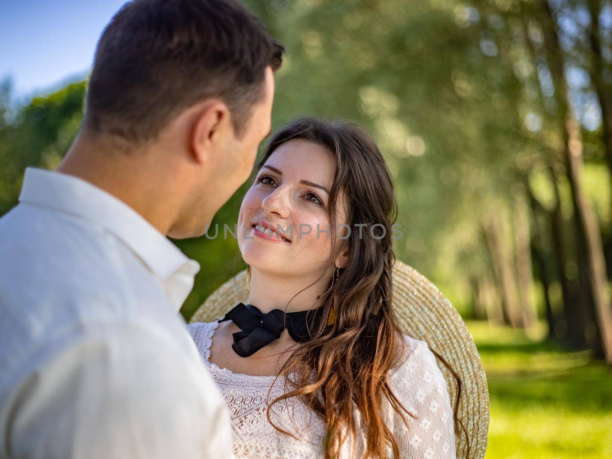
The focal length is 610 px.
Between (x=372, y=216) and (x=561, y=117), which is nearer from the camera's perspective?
(x=372, y=216)

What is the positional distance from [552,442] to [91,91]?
565 centimetres

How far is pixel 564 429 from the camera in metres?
6.04

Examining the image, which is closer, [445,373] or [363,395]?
[363,395]

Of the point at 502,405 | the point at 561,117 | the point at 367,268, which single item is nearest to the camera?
the point at 367,268

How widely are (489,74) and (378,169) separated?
25.3 feet

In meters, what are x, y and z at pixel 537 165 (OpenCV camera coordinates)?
(4.20, -1.16, 11.02)

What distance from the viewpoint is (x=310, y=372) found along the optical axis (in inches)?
84.5

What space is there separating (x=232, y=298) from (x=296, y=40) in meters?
8.11

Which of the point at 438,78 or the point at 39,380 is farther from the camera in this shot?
the point at 438,78

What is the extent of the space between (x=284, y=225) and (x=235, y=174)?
3.32 ft

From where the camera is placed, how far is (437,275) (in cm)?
1209

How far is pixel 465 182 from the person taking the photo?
9922 millimetres

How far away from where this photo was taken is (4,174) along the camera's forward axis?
9378 millimetres

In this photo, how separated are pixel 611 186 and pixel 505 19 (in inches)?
118

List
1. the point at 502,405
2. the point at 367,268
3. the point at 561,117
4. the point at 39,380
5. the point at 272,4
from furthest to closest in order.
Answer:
the point at 272,4
the point at 561,117
the point at 502,405
the point at 367,268
the point at 39,380

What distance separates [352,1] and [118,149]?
30.6ft

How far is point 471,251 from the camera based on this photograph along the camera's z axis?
14657mm

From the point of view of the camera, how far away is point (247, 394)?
211 centimetres

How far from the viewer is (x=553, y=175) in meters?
12.2

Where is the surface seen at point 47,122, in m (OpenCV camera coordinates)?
(-6.12, -2.53, 14.31)

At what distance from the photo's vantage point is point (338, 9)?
381 inches

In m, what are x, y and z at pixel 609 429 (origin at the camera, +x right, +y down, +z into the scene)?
(2.92, 1.93, 5.87)
